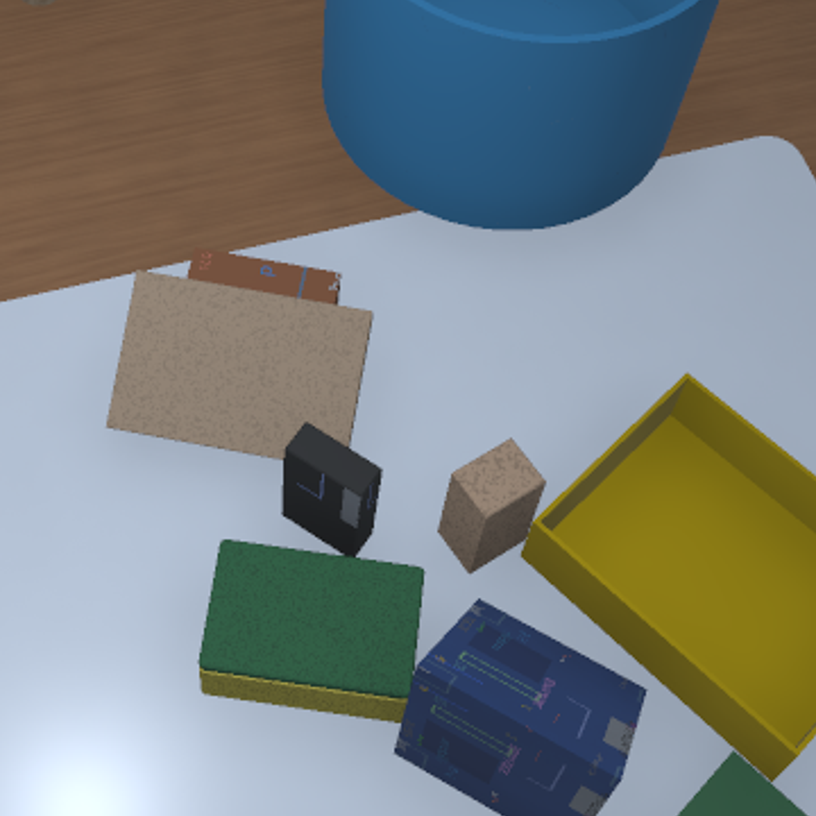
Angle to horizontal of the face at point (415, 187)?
89 degrees
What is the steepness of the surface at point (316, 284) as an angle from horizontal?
0 degrees
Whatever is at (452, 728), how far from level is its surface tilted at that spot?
90 degrees
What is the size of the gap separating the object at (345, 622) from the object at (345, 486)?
0.6 inches
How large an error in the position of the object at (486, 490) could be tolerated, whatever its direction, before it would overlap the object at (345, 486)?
1.2 inches
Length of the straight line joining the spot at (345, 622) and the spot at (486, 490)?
3.3 inches
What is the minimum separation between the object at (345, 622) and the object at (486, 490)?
1.1 inches
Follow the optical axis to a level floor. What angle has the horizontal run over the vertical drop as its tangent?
29 degrees
